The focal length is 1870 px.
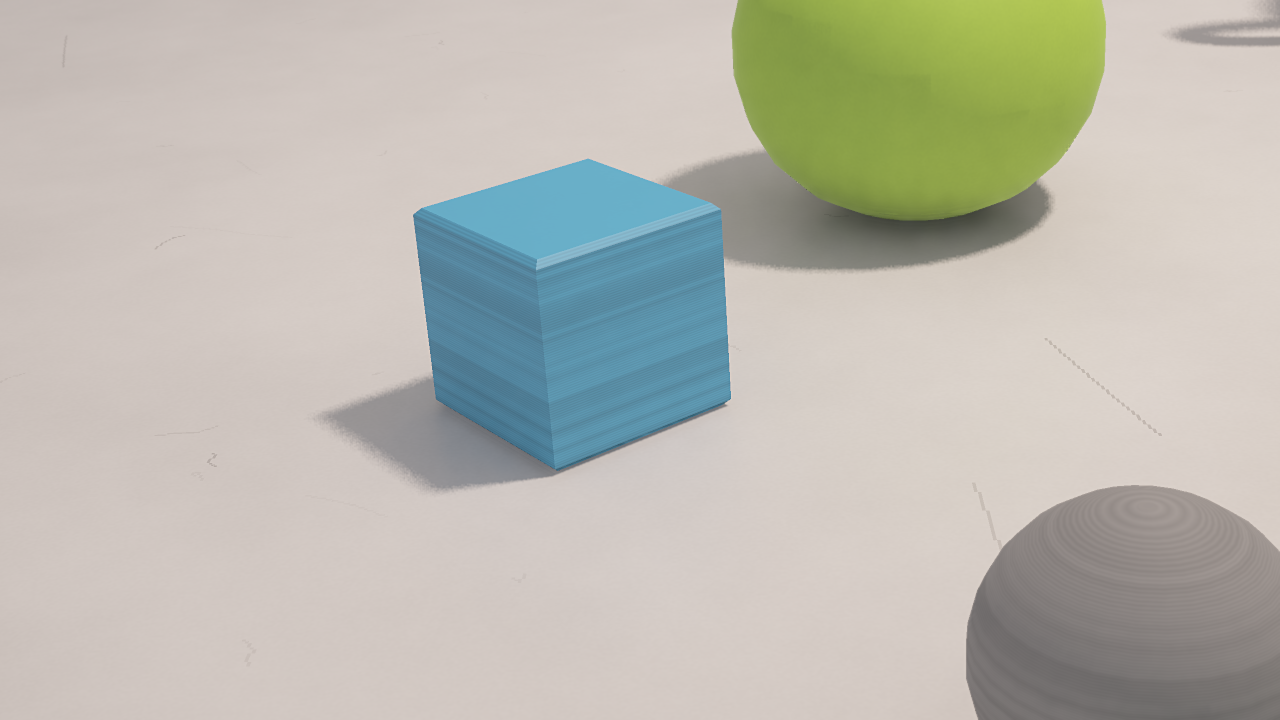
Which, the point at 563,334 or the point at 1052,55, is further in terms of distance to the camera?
the point at 1052,55

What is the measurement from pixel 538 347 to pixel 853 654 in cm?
8.1

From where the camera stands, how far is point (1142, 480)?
0.312 metres

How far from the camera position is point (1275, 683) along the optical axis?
209 millimetres

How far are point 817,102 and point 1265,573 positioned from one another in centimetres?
20.2

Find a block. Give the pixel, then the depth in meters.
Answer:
(575, 309), 0.319 meters

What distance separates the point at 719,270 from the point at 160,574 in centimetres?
11.0

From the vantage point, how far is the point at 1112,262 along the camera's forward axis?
40.0cm

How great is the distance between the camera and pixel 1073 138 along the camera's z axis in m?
0.415

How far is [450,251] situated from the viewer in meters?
0.334

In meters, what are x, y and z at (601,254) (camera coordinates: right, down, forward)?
(-0.007, -0.018, 0.319)

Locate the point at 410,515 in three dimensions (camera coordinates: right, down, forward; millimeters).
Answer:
(-39, 26, 318)

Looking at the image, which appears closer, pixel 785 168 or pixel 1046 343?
pixel 1046 343

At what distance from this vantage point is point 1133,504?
22.0cm

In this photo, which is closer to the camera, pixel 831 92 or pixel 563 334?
pixel 563 334

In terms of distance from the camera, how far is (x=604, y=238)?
1.050 ft

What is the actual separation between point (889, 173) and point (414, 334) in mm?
106

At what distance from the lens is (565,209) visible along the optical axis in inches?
13.17
